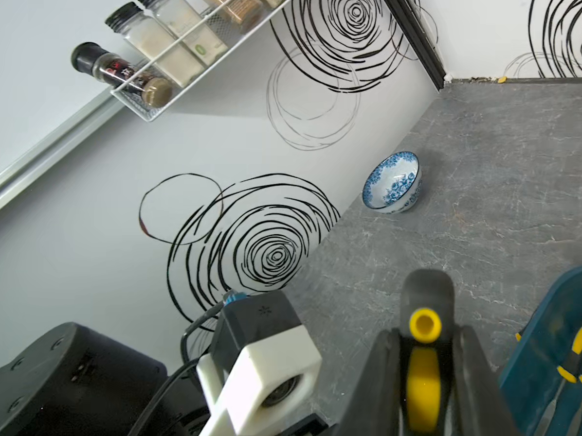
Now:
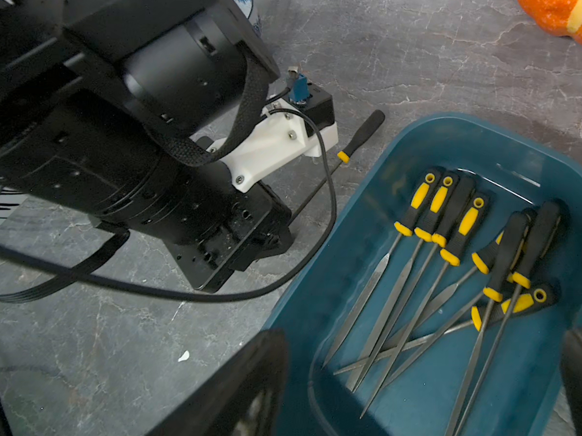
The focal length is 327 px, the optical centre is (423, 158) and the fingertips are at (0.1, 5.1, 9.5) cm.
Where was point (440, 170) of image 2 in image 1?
out of view
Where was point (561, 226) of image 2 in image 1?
out of view
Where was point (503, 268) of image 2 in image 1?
out of view
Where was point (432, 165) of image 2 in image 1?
out of view
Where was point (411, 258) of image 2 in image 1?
[580, 409]
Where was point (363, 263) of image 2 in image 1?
[530, 406]
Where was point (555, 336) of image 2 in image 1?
out of view
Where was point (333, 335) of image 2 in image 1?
out of view
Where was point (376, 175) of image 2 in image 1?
[537, 323]
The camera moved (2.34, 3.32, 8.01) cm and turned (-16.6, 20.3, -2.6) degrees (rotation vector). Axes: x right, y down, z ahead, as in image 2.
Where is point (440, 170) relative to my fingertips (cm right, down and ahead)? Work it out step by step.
Same point in image 1: out of view, so can't triangulate
Depth by eye: about 29.5 cm
Right of the camera = (x - centre x) * depth / focal length = (440 - 423) * 29.5 / 327 = 1.5 cm
Down from the camera = (y - centre y) * depth / focal length = (170 - 158) * 29.5 / 327 = 1.1 cm
Offset = (right, down, depth) - fingertips = (1.5, 1.1, 29.5) - (0.1, 5.1, 9.5) = (1.4, -4.0, 20.0) cm
Is that point where the fingertips would close? no
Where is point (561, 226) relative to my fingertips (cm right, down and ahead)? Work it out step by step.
Same point in image 1: out of view, so can't triangulate
Depth by eye: about 24.7 cm
Right of the camera: about 10.4 cm
Down from the camera: about 4.8 cm
Offset = (right, down, depth) - fingertips = (10.4, 4.8, 24.7) - (0.1, 5.1, 9.5) = (10.3, -0.3, 15.2) cm
Is that point where the fingertips would close? no
